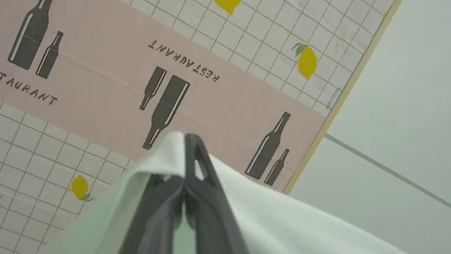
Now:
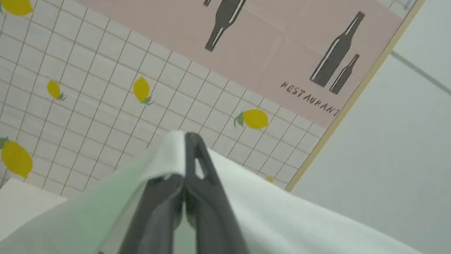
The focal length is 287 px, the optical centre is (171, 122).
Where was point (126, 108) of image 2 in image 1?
[64, 205]
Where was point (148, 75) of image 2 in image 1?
[86, 173]
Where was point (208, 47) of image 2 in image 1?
[146, 146]
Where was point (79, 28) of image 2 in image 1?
[17, 131]
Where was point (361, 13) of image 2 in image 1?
[286, 113]
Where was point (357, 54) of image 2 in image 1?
[287, 149]
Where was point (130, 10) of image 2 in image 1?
[68, 115]
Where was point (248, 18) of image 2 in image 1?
[182, 120]
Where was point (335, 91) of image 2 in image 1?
[270, 182]
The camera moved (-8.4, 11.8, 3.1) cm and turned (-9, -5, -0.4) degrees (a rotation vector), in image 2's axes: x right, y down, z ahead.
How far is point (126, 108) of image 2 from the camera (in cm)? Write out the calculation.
In image 1: (64, 205)
Lens distortion: small
Without the rotation = (64, 205) rotated by (9, 5, 0.4) degrees = (94, 156)
Parallax in y = 156 − 108 = 48 px
Pixels from centre = 156 − 122 = 34 px
Depth = (focal length × move down − pixels from centre × move ahead) ÷ parallax = (287 × 11.8 − 34 × 3.1) ÷ 48 = (3386.6 − 105.4) ÷ 48 = 3281.2 ÷ 48 = 68.4 cm
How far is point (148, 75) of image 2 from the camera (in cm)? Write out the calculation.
In image 1: (86, 173)
Lens distortion: small
Without the rotation = (86, 173) rotated by (9, 5, 0.4) degrees = (114, 126)
Parallax in y = 126 − 75 = 51 px
Pixels from centre = 126 − 122 = 4 px
Depth = (focal length × move down − pixels from centre × move ahead) ÷ parallax = (287 × 11.8 − 4 × 3.1) ÷ 51 = (3386.6 − 12.4) ÷ 51 = 3374.2 ÷ 51 = 66.2 cm
